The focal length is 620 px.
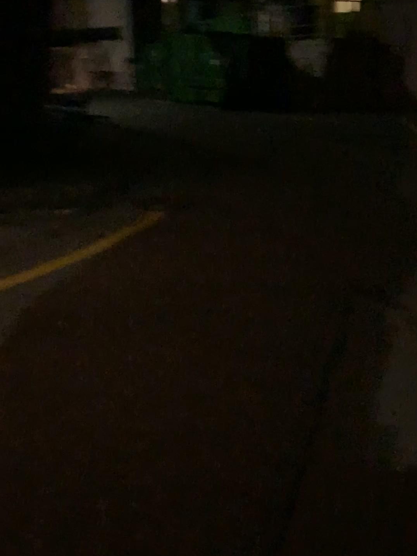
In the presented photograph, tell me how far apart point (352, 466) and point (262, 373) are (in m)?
0.78

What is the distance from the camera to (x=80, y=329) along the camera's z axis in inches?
142

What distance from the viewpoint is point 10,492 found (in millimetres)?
2254

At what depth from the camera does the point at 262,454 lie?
8.26ft

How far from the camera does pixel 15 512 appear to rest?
2.16 metres

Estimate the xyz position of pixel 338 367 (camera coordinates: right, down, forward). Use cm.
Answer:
(67, 46, 322)

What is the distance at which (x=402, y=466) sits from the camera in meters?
2.46

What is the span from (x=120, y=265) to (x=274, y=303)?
1.30m

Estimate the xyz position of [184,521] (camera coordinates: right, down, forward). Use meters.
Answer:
(-0.08, 0.82, 2.15)

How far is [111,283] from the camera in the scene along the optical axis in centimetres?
432

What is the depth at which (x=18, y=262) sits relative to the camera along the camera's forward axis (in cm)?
464

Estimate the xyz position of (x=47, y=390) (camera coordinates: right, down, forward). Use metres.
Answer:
(-0.75, 0.53, 2.93)

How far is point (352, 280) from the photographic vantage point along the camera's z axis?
14.4 feet

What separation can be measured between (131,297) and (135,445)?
5.37 feet

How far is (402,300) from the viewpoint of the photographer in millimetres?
4087

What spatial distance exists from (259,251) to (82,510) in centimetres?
310

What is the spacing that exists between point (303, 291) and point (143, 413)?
5.81ft
